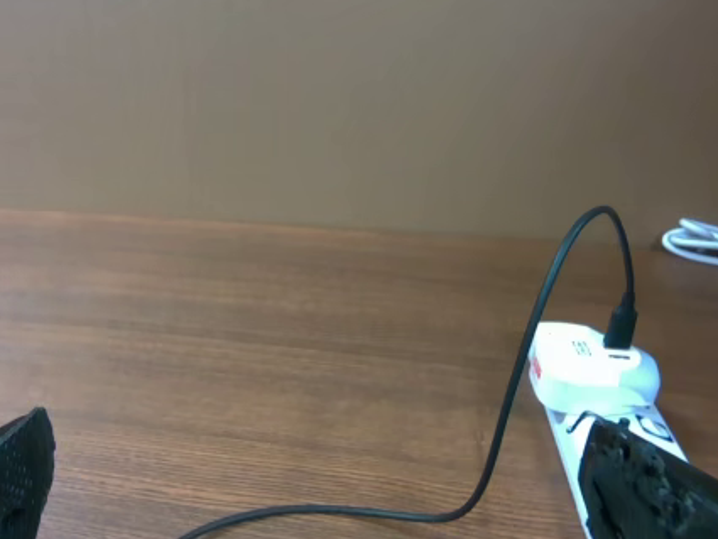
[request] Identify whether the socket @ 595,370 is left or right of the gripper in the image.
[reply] right
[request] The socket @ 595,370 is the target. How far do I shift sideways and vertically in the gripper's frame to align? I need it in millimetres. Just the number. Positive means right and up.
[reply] 163, -132
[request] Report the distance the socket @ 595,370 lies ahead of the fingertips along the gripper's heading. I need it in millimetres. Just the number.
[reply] 193
